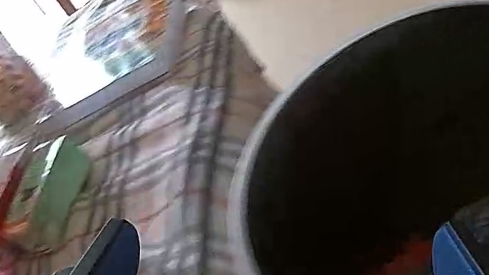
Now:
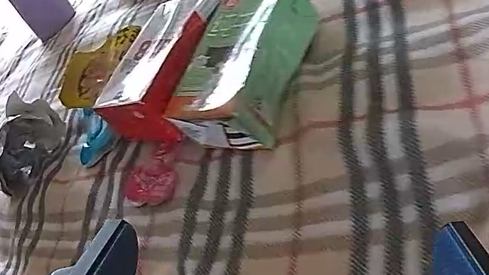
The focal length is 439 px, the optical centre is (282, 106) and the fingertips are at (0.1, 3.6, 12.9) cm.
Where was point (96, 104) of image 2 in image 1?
out of view
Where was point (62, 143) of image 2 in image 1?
out of view
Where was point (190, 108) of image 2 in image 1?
[11, 230]
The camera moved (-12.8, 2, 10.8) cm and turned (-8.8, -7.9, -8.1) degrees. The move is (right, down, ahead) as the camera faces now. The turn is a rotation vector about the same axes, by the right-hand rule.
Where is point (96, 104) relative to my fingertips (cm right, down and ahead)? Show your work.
Same point in image 1: out of view, so can't triangulate
Depth by eye ~ 22.6 cm
Right of the camera ~ -10.3 cm
Down from the camera ~ -0.1 cm
Offset = (right, down, depth) - fingertips = (-10.3, -0.1, 22.6) - (0.1, 3.6, 12.9) = (-10.4, -3.7, 9.7) cm
Would closing now pinch that exact spot? no
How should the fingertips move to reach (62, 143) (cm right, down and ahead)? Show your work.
Same point in image 1: out of view, so can't triangulate
Depth by eye ~ 29.8 cm
Right of the camera ~ -16.5 cm
Down from the camera ~ 2.8 cm
Offset = (right, down, depth) - fingertips = (-16.5, 2.8, 29.8) - (0.1, 3.6, 12.9) = (-16.6, -0.8, 16.9) cm
Would closing now pinch that exact spot? no
